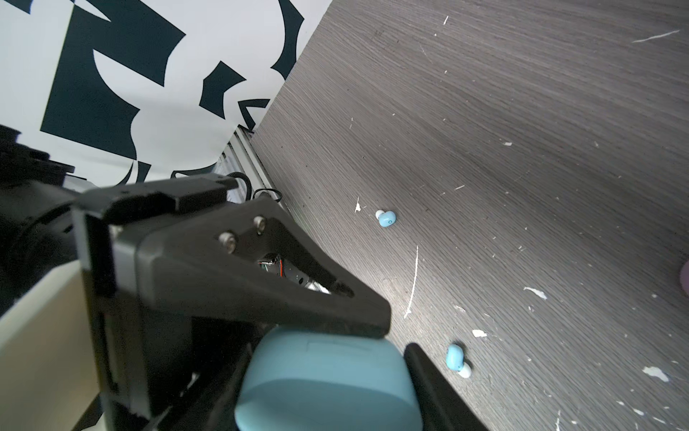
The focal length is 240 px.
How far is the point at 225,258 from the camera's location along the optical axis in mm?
77

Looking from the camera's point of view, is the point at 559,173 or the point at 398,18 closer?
the point at 559,173

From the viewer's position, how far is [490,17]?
274mm

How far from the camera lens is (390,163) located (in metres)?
0.322

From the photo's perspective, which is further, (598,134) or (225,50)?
(225,50)

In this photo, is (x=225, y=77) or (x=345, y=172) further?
(x=225, y=77)

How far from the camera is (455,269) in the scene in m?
0.255

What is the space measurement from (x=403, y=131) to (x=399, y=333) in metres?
0.234

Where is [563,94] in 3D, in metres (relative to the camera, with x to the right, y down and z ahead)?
(0.217, -0.107, 0.224)

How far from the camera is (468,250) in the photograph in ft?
0.822

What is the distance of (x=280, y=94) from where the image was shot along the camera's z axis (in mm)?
505

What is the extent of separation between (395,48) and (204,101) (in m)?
0.388

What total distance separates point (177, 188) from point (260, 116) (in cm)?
53.6

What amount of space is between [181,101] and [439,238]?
0.528m

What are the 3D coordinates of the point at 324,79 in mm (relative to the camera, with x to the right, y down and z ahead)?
(-13, -229, 430)

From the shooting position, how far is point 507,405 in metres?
0.214

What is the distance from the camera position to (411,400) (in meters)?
0.073
